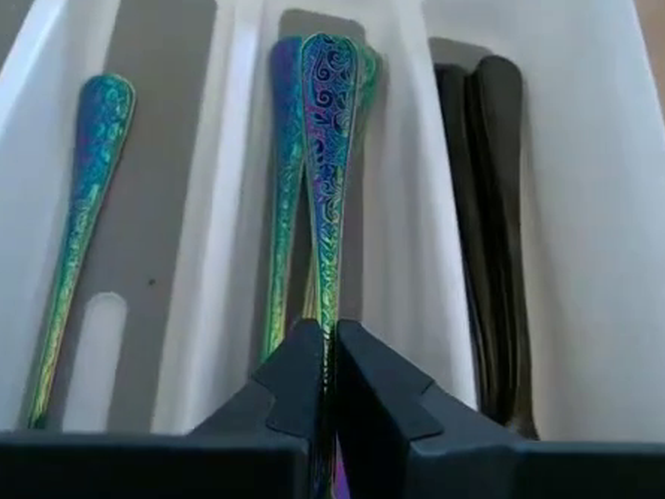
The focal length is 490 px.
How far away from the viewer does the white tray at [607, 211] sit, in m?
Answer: 0.156m
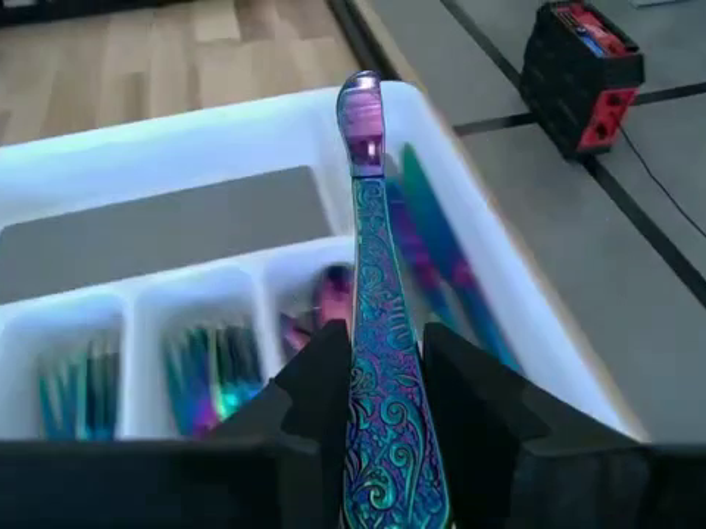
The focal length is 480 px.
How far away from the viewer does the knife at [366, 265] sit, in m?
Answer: 0.110m
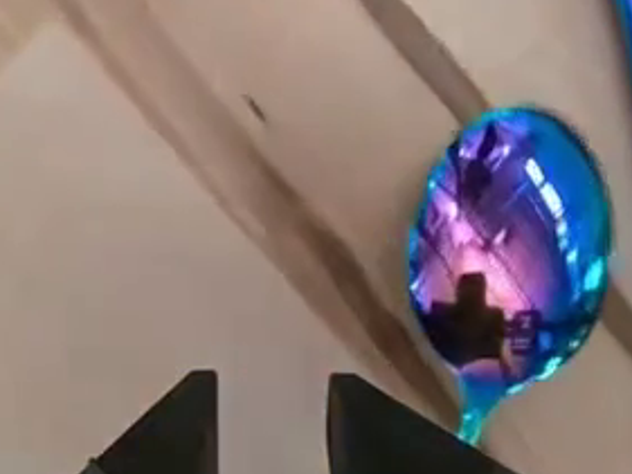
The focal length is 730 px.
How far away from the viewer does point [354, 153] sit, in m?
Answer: 0.123m
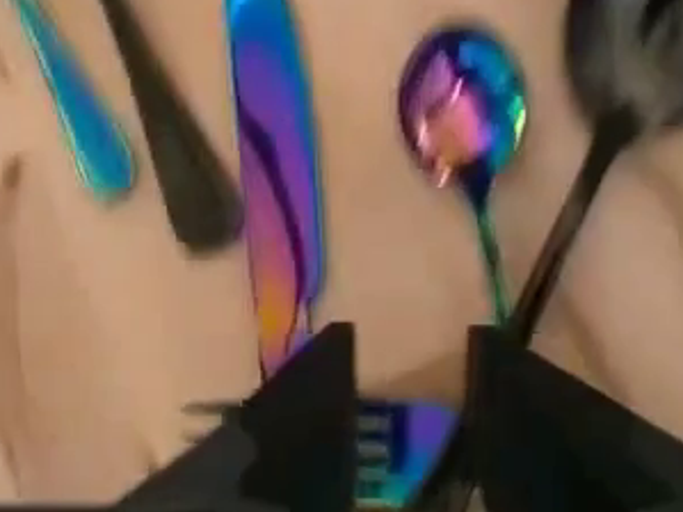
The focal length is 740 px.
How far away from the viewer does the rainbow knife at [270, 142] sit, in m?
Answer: 0.192m
